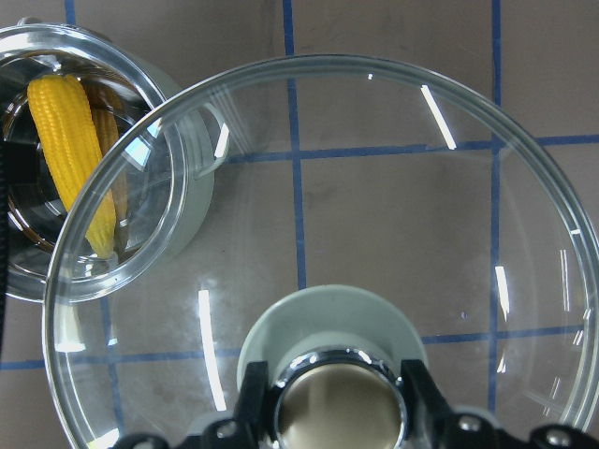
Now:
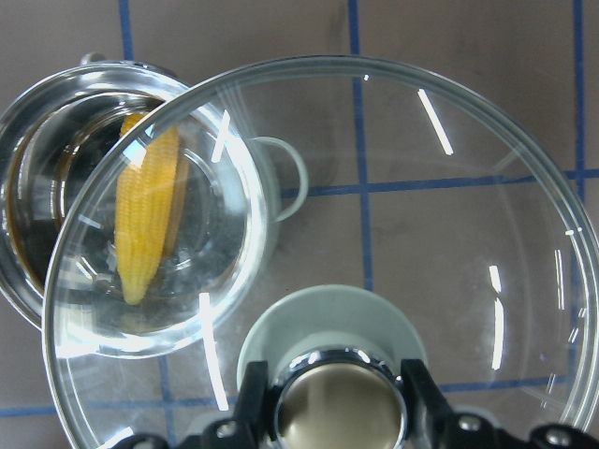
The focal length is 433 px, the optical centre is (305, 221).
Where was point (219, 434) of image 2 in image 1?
on the gripper
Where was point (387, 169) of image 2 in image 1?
[317, 137]
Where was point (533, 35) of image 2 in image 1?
[453, 12]
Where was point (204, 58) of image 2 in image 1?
[143, 26]
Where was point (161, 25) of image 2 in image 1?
out of view
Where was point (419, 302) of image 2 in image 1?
[348, 263]
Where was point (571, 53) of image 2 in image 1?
[489, 31]
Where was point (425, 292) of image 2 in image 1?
[353, 254]
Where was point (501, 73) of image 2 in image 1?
[424, 48]
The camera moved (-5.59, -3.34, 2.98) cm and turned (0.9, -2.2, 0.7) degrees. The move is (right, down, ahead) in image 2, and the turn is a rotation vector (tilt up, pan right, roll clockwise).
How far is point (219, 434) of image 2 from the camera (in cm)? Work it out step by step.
Same point in image 1: it moves with the camera, so can't triangulate
Estimated depth ≈ 10.8 cm
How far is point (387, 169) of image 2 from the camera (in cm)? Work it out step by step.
Same point in image 1: (317, 137)
Lens distortion: small
Without the rotation = (317, 137) rotated by (-0.9, 2.2, -0.7) degrees = (333, 144)
Shift in x = 333 - 387 = -54 px
Pixels from centre = 333 - 305 = 28 px
Depth = (focal length * move right - pixels from centre * move ahead) / shift = (433 * (-5.59) - 28 * 2.98) / (-54) = (-2420.47 - 83.44) / (-54) = -2503.91 / (-54) = 46.4 cm
